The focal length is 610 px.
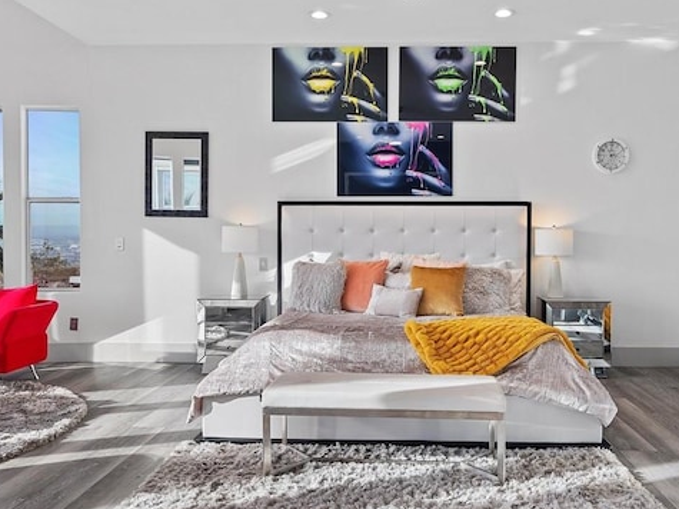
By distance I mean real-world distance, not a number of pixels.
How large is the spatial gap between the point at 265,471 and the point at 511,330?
4.95 ft

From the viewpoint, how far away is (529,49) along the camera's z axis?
5.23m

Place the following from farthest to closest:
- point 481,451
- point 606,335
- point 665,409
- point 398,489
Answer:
point 606,335, point 665,409, point 481,451, point 398,489

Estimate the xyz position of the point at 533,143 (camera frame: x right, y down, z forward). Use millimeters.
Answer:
(1719, -979, 5250)

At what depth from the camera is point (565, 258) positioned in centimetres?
525

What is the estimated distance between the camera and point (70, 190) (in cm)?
588

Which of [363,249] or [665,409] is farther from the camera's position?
[363,249]

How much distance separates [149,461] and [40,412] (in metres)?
1.25

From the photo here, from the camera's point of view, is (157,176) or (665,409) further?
(157,176)

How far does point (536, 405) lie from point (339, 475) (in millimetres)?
1135

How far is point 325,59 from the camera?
542 cm

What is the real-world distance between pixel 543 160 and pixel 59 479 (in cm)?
432

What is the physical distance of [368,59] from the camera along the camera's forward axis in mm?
5372

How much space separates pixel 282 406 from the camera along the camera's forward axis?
2802mm

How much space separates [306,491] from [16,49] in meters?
4.99

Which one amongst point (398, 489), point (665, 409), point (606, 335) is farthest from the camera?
point (606, 335)

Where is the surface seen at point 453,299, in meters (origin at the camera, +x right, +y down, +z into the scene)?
(0.82, 0.32, 4.29)

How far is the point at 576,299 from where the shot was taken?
5.03 m

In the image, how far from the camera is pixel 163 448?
3273 millimetres

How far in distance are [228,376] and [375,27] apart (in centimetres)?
309

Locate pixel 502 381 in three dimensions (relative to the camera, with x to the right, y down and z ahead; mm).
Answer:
(869, 674, 3178)

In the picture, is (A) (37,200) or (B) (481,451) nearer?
(B) (481,451)

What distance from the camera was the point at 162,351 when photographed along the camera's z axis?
18.3 ft
